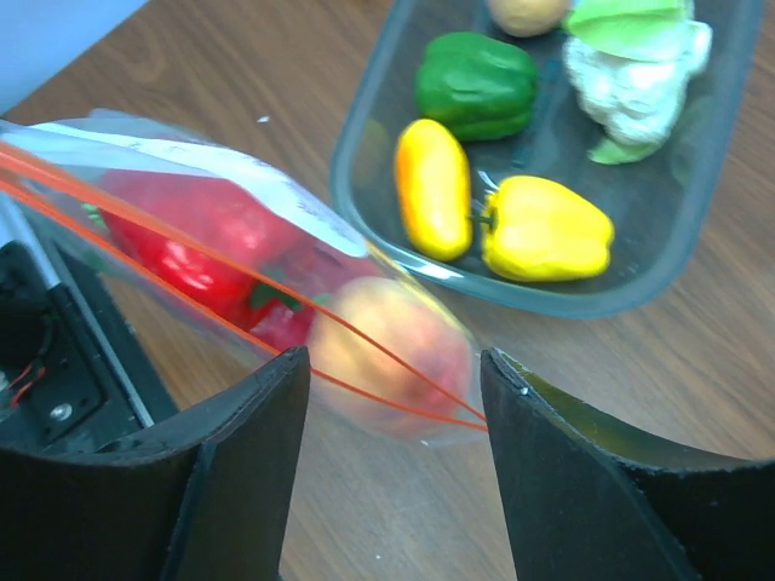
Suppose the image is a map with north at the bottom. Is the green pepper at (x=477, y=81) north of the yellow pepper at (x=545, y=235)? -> no
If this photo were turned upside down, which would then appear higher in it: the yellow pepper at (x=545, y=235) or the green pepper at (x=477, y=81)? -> the yellow pepper
